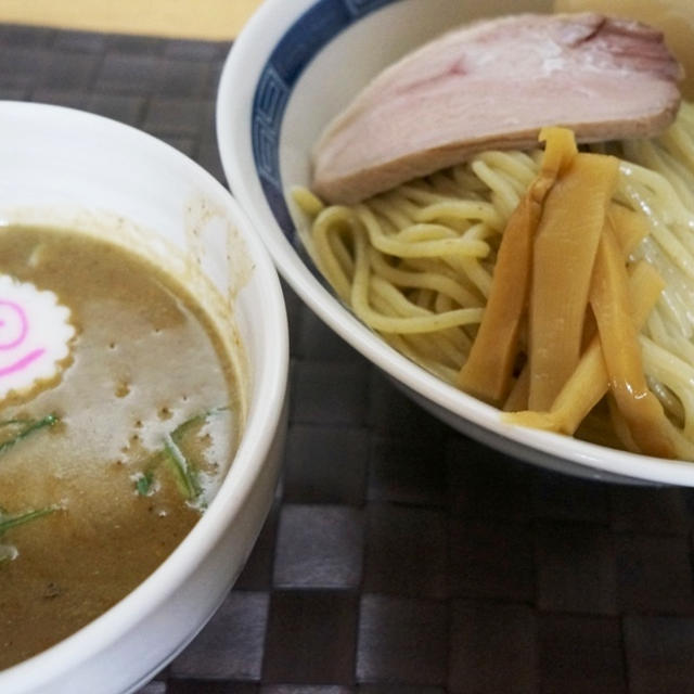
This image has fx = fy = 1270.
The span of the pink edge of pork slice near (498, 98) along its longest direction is 95 millimeters.
